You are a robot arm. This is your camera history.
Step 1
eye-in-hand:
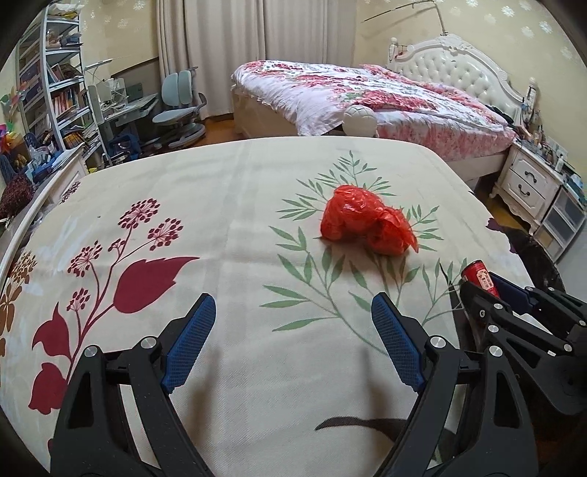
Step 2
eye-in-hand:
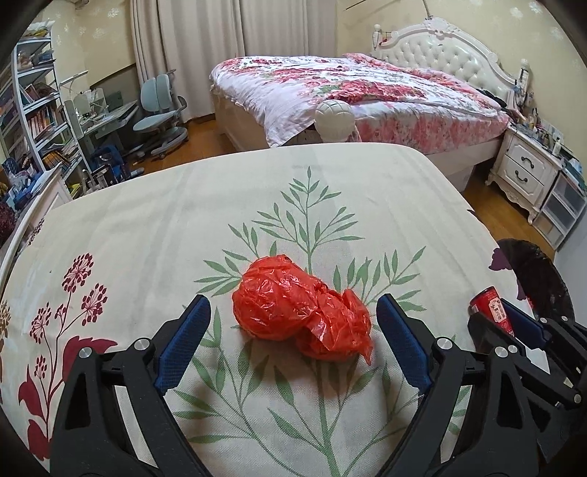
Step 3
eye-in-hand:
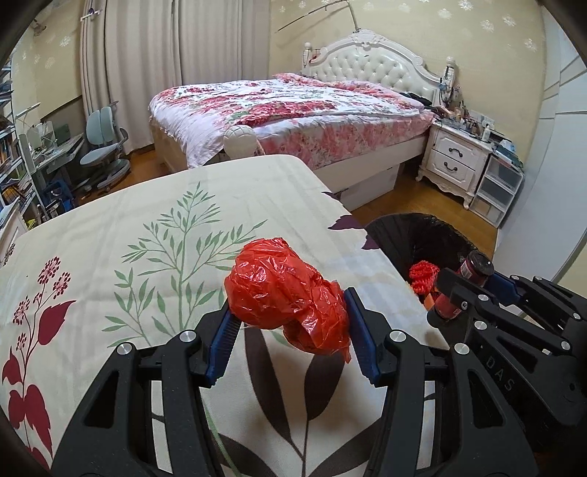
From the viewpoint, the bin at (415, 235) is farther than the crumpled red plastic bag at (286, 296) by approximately 31.2 cm.
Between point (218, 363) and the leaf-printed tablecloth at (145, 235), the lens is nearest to point (218, 363).
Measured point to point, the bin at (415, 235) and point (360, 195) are 94.5 cm apart.
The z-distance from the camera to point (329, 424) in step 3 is 11.0 cm.
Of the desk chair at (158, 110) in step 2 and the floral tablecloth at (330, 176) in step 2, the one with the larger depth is the desk chair.
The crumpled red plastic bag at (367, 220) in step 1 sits 14.9 cm from the camera.
